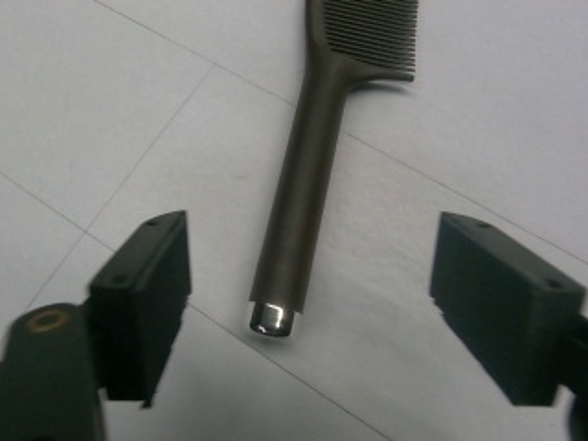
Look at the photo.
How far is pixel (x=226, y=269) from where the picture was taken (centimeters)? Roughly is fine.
About 16 cm.

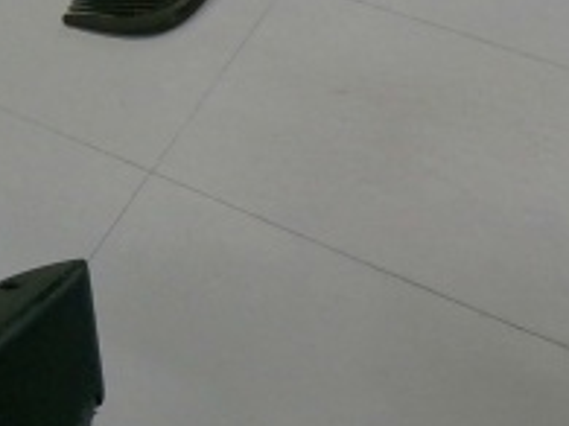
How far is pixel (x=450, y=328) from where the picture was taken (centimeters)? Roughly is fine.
About 17 cm.

